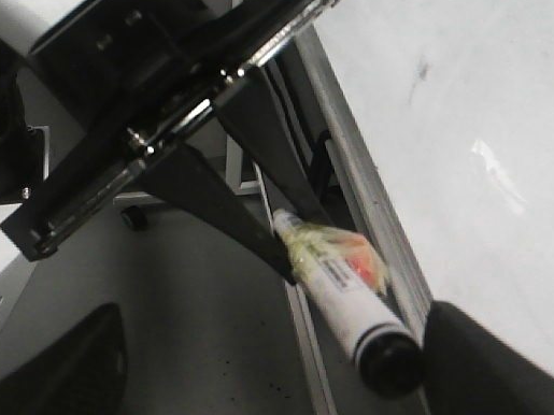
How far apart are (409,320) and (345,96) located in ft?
0.572

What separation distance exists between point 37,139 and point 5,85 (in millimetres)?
92

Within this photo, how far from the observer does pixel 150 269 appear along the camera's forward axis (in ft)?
4.272

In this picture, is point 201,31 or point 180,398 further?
point 180,398

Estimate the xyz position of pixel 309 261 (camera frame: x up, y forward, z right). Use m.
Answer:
(-0.017, 0.165, 0.010)

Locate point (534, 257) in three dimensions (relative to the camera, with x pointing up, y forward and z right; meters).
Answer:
(-0.025, 0.264, 0.128)

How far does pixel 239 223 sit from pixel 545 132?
18.5cm

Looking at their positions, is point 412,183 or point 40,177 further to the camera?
point 40,177

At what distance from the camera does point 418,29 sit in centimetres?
36.0

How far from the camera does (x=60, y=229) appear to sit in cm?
19.9

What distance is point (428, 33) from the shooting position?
354 mm

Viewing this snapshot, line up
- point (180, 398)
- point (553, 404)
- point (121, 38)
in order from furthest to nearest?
point (180, 398)
point (121, 38)
point (553, 404)

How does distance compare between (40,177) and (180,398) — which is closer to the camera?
(40,177)

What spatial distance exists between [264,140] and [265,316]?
3.582 feet

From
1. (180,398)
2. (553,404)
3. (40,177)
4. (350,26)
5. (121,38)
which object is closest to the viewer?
(553,404)

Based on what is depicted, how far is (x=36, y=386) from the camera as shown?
0.258ft

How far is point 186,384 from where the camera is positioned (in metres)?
1.141

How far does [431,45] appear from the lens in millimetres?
348

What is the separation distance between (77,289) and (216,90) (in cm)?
118.3

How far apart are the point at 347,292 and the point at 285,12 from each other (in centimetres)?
11.4

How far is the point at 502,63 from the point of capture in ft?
1.012

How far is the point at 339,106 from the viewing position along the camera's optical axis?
38.5cm

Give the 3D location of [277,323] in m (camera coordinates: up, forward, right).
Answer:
(-0.270, 1.236, 0.000)
